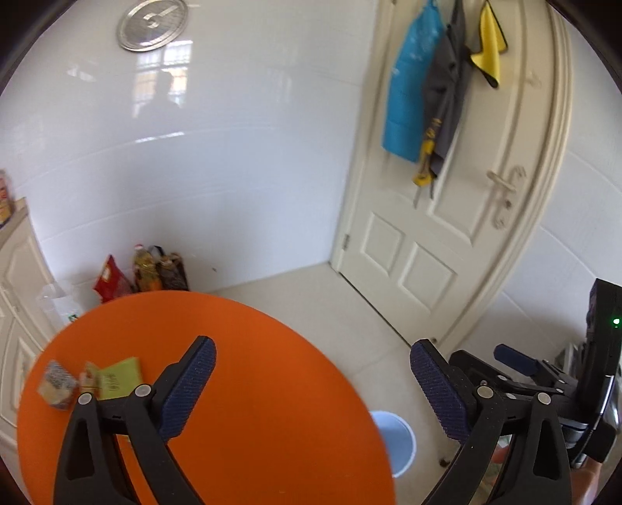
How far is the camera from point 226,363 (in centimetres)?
27.6

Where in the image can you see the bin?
(411, 447)

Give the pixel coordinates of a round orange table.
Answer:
(253, 369)

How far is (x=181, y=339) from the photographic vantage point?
305 millimetres

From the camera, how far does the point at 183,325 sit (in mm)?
325

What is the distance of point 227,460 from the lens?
6.92 inches

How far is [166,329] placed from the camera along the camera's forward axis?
1.031ft

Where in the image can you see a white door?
(446, 232)

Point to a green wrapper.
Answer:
(116,377)

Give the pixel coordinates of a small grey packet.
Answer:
(55, 382)
